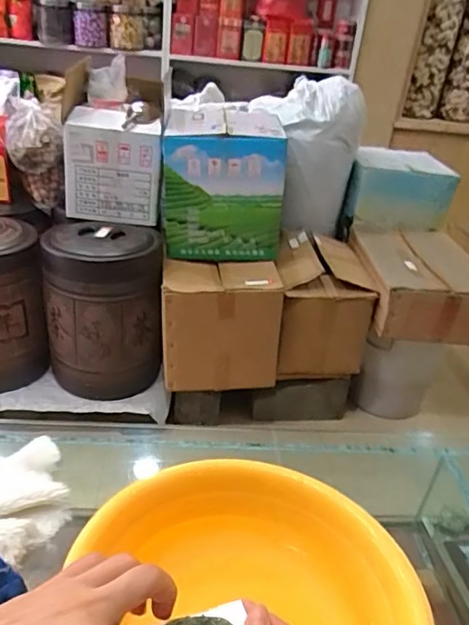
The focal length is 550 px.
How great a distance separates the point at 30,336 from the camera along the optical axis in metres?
1.87

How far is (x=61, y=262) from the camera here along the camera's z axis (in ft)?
5.56

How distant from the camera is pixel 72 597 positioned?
12.15 inches

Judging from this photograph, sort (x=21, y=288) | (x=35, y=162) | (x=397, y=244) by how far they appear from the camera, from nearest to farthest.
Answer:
(x=21, y=288)
(x=35, y=162)
(x=397, y=244)

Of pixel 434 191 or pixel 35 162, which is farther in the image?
pixel 434 191

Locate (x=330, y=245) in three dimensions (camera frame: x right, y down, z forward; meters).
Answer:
(0.367, -0.254, 2.174)

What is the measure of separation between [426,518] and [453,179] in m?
1.80

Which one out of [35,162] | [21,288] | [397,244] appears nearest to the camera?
[21,288]

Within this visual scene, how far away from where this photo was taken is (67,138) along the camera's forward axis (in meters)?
1.79

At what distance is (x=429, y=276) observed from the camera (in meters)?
2.00

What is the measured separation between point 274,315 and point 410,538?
41.33 inches

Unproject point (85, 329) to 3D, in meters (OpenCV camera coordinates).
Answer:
(-0.487, 0.058, 1.780)

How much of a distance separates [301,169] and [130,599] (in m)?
2.09

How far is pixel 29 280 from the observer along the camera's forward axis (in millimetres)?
1758

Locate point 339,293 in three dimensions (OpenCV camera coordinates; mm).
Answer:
(349, -59, 1873)

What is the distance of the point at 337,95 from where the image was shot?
2.09m

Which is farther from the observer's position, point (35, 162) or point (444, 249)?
point (444, 249)

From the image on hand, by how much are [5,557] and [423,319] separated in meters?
1.56

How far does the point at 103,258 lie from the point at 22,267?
25.9 cm

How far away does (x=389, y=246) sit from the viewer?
2.15 meters

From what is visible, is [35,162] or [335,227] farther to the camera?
[335,227]

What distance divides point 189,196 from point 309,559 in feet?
4.90

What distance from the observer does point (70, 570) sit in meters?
0.33
